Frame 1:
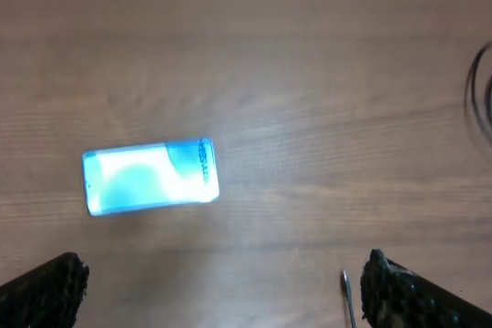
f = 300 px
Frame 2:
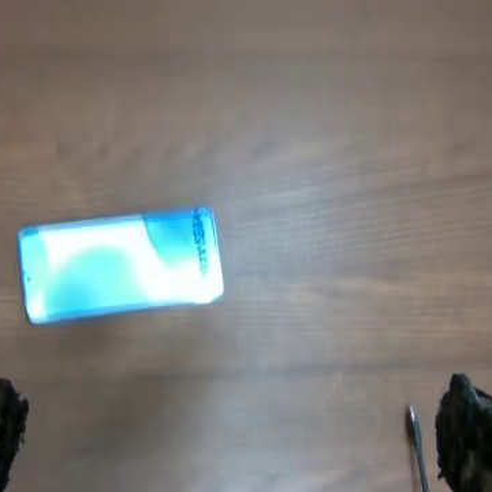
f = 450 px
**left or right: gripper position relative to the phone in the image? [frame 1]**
Right.

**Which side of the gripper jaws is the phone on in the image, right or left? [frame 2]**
Left.

